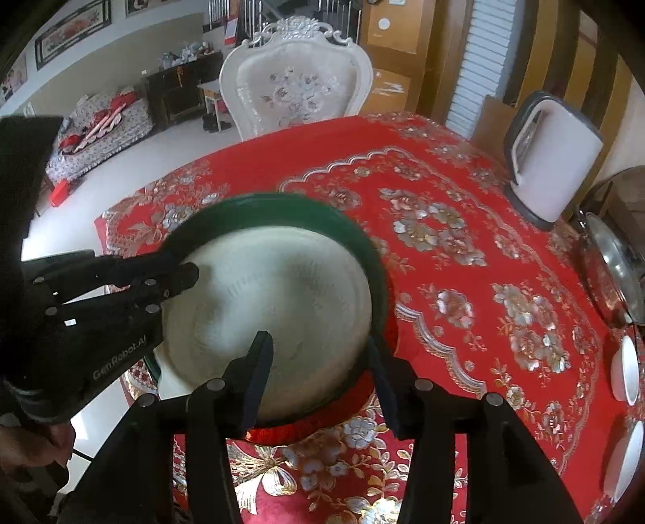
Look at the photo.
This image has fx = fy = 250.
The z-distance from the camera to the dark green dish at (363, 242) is 17.2 cm.
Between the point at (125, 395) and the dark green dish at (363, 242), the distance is 25.4 cm.
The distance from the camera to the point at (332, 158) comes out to 38.0 cm.
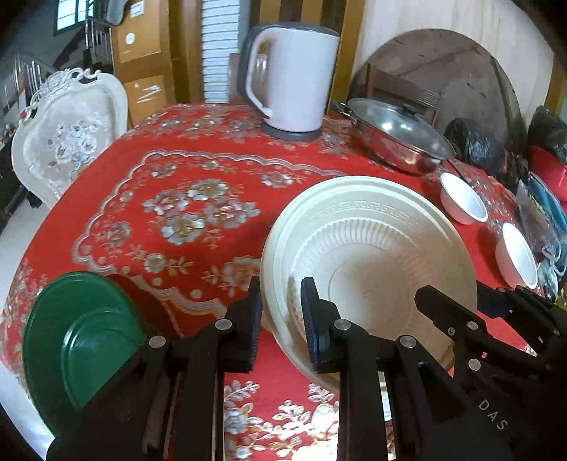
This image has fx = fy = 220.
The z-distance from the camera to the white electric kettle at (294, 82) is 33.1 cm.
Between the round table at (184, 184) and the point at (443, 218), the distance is 33.5 cm.
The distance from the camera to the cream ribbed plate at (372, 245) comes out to 16.6 cm.
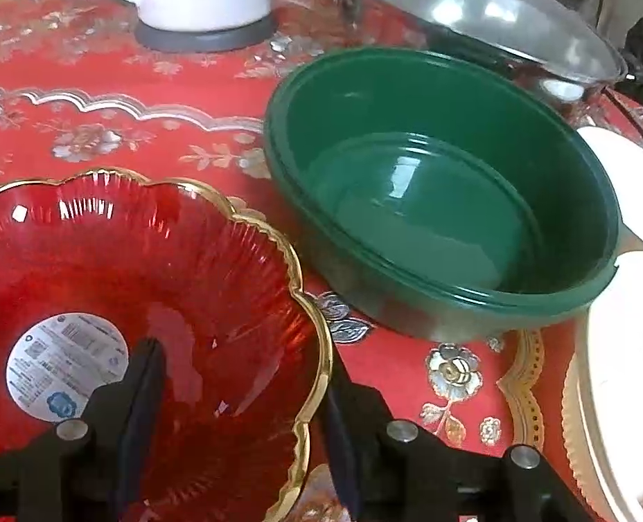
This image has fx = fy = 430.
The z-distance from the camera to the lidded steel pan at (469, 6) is 34.7 cm.
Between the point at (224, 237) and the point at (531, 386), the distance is 15.3 cm.
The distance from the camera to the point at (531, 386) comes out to 17.8 cm.
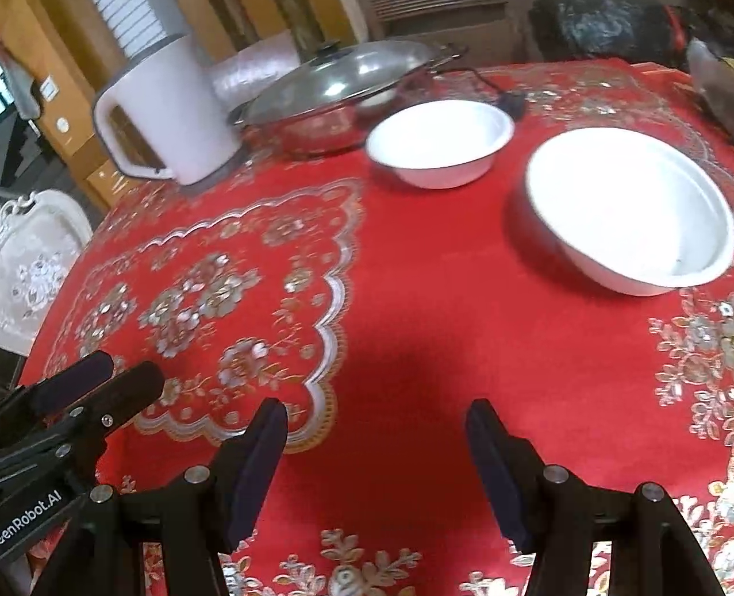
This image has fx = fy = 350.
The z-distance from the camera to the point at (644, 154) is 18.8 cm.
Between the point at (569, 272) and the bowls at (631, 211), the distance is 8.0 cm.
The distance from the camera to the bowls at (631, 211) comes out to 20.9 cm.
